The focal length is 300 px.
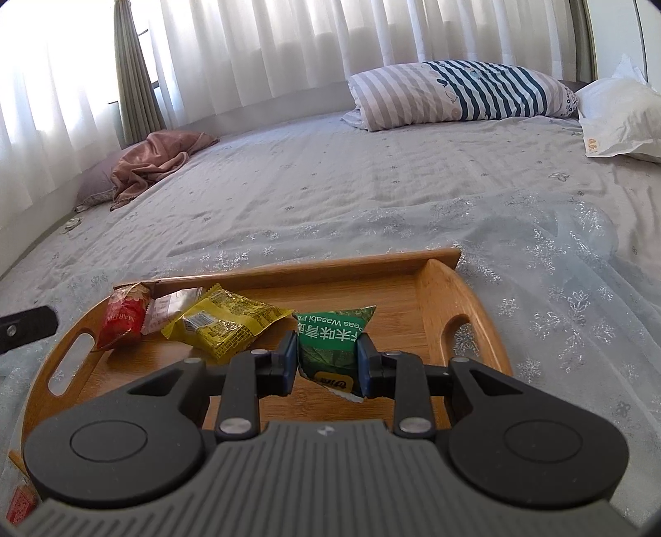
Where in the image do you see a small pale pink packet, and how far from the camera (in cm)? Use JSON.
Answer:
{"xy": [167, 307], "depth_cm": 24.9}

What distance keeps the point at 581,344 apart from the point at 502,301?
0.244ft

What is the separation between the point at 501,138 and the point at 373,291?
2.110 feet

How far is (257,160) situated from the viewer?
77.8 centimetres

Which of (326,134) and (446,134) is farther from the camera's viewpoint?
(326,134)

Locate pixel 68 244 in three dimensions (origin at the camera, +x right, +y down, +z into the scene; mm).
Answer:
(-702, -50, 619)

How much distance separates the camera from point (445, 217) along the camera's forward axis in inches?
12.19

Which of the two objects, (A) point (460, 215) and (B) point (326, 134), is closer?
(A) point (460, 215)

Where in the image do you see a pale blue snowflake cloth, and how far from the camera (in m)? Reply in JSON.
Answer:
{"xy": [557, 289], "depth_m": 0.196}

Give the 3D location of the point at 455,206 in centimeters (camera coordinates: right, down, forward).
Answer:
(13.7, -6.1, 30.8)

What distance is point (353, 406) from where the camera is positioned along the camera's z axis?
167 millimetres

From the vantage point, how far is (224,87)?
4.221 feet

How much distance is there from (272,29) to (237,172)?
3.077 ft

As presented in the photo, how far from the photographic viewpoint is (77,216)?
34.65 inches

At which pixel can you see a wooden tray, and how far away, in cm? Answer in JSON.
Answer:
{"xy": [425, 297], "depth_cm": 22.2}

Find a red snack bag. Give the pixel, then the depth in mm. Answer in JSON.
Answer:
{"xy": [124, 320], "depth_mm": 233}

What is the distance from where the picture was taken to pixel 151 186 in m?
0.878

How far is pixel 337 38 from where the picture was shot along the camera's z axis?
111.9 cm

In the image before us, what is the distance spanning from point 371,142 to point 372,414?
2.258ft

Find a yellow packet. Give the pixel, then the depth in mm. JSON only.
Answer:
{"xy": [225, 326], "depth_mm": 216}

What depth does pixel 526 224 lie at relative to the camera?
258 mm

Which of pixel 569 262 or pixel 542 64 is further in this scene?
pixel 542 64

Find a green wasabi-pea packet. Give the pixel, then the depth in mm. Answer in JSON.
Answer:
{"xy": [330, 347], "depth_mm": 125}
